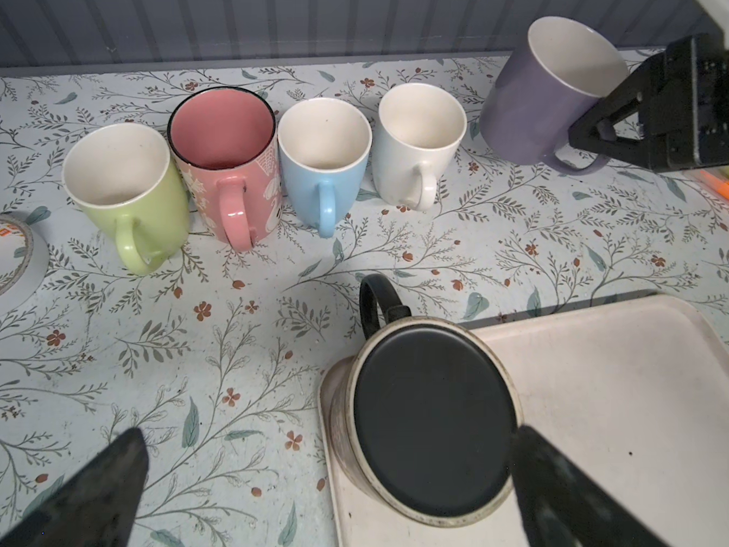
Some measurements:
Someone sees this photo reflected in a mirror. Which half, left or right, should they look at to find the tilted purple mug at (534,105)? Left.
Which edge of the black mug at (432,416), left or right as the camera sees it, should a person grab to hold it at the end farthest from the gripper? Right.
If this photo were placed immediately to the right of another photo, would the tilted purple mug at (534,105) be closer to the join than to this photo's outer edge? No.
